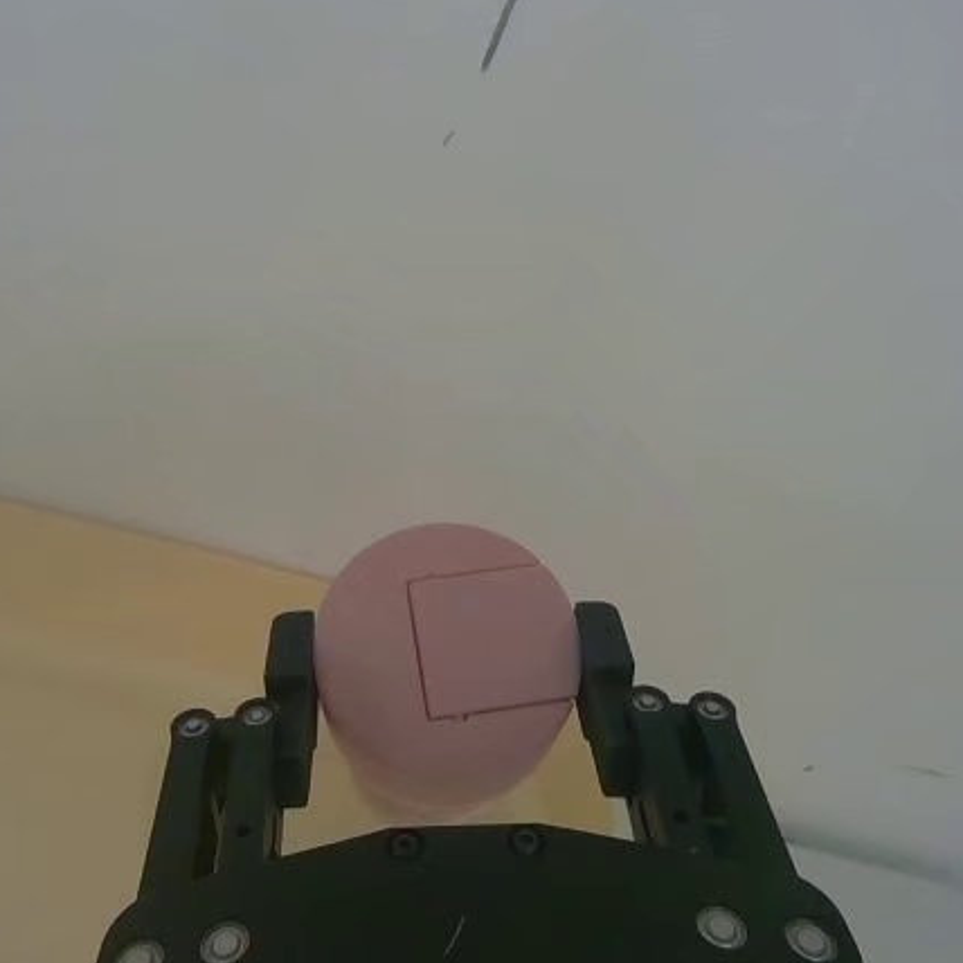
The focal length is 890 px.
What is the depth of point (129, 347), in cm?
35.2
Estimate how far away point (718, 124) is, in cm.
25.8
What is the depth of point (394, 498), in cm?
36.8
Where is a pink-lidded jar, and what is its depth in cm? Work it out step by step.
Pixel: (435, 725)
Endpoints: (446, 525), (446, 811)
Span in the image = 811 - 525 = 286 px
Actual span ≈ 5.3 cm
Depth = focal length * actual span / span in the image = 890 * 5.3 / 286 = 16.5 cm
